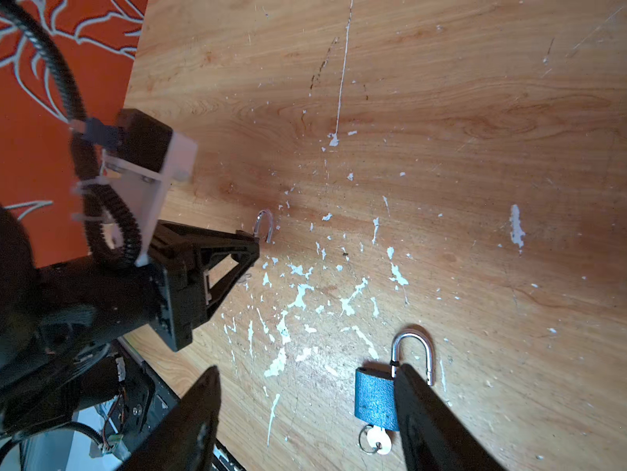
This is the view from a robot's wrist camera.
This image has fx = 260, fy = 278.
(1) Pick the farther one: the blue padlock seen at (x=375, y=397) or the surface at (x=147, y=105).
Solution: surface at (x=147, y=105)
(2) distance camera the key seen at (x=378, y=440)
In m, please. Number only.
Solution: 0.217
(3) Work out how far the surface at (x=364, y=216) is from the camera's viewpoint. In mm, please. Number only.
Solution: 251
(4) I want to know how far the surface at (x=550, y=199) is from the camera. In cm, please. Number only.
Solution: 18.2
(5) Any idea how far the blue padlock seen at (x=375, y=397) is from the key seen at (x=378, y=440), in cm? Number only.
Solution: 3.3
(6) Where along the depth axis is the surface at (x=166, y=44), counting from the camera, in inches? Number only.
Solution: 19.7
